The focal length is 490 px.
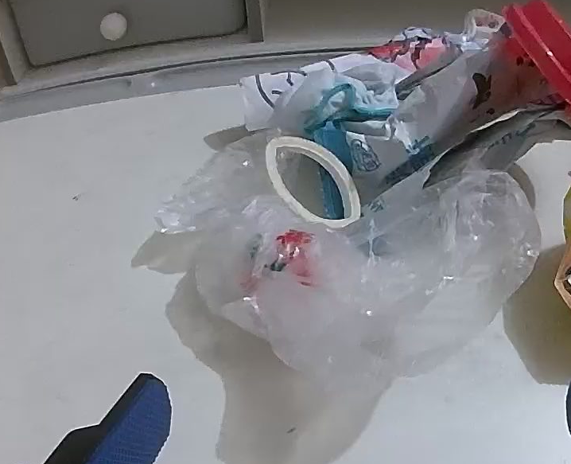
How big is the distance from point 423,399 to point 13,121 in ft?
1.28

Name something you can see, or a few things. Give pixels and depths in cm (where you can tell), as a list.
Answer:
- white desk (27,280): 26.1 cm
- white tape ring (311,181)
- drawer (130,5): 39.0 cm
- red lid (560,65): 18.8 cm
- crumpled clear plastic bag (361,272)

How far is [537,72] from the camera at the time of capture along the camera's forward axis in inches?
7.92

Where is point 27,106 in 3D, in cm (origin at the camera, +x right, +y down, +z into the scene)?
(-24.0, -11.3, 39.4)

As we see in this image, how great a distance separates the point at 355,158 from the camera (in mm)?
250

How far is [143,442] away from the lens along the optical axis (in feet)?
0.31

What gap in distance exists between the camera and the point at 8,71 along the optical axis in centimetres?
41.5

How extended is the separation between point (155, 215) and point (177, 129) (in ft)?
0.27

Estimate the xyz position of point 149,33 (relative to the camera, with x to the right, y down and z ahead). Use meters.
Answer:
(-0.130, -0.181, 0.413)

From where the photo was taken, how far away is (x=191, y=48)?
412 millimetres

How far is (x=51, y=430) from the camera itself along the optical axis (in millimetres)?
201

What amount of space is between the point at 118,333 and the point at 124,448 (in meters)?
0.15

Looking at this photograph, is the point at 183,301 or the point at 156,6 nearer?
the point at 183,301

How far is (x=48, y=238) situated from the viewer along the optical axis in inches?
11.08

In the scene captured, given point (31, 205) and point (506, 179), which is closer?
point (506, 179)

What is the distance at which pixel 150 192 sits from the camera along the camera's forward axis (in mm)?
296

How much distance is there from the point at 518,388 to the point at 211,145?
236 mm
